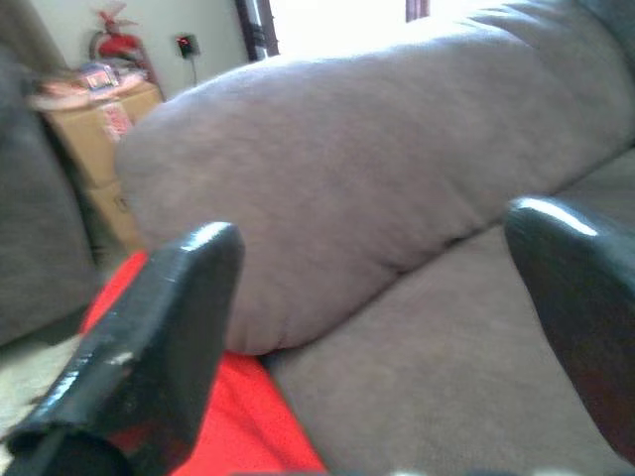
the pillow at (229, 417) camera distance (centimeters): 25.0
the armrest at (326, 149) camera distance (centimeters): 31.7
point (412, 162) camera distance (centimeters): 33.3
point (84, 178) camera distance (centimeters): 93.3
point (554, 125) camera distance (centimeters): 39.6
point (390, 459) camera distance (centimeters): 24.2
